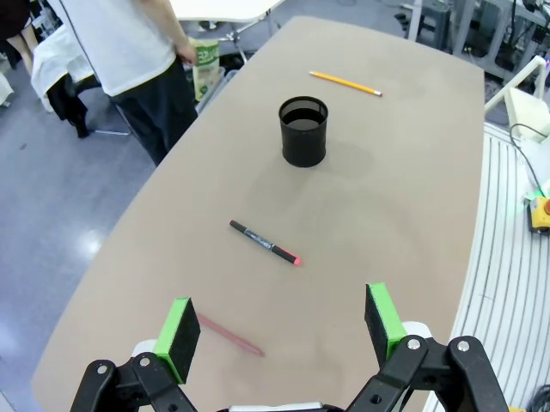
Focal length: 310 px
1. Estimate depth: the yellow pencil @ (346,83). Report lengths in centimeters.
66.1 centimeters
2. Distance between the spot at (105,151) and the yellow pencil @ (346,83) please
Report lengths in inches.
73.4 inches
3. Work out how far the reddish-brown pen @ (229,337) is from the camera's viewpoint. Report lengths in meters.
0.428 meters
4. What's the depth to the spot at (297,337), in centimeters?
42.4 centimeters
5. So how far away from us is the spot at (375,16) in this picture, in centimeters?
248.5 centimeters
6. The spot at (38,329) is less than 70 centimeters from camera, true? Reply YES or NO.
NO
